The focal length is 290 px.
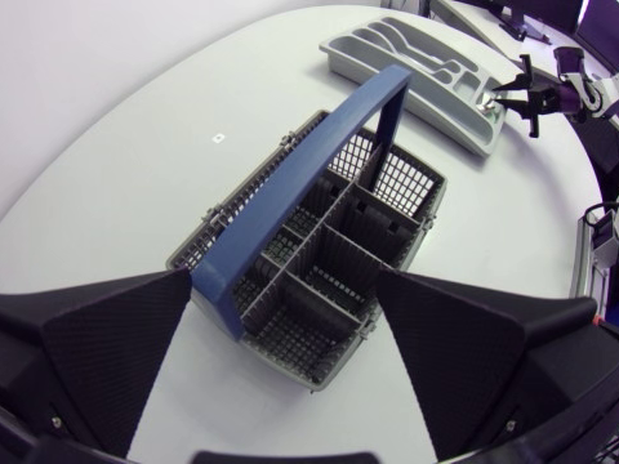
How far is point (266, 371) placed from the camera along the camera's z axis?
28.3cm

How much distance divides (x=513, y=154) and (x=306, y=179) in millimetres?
520

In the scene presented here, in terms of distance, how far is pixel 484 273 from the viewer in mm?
341

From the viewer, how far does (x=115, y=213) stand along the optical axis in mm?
352

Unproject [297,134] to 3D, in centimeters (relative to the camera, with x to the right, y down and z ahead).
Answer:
(-1.1, -9.3, 26.8)

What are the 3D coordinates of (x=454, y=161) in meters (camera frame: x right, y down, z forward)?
(0.236, -0.108, 0.421)

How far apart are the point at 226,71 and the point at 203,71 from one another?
0.052m

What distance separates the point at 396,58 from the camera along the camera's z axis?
45.9 centimetres

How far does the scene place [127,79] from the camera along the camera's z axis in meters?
0.453

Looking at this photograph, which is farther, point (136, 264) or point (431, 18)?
point (431, 18)

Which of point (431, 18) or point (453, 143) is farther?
point (431, 18)

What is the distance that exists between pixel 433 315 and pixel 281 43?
662 mm

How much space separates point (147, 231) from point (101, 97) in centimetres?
34.1

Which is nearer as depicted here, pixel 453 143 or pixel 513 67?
pixel 453 143

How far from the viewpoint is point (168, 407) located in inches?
9.95

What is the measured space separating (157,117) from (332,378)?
485mm

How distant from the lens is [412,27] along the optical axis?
0.540m

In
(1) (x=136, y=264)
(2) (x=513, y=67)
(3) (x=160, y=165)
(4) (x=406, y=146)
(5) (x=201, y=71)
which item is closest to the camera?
(1) (x=136, y=264)

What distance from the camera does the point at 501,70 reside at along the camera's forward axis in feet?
1.945

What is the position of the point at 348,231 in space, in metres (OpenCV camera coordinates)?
(0.041, 0.000, 0.304)

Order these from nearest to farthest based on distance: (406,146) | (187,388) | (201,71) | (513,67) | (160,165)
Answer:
(187,388) < (160,165) < (406,146) < (201,71) < (513,67)

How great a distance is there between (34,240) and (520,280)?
0.752 m

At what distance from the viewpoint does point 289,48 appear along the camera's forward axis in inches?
21.42
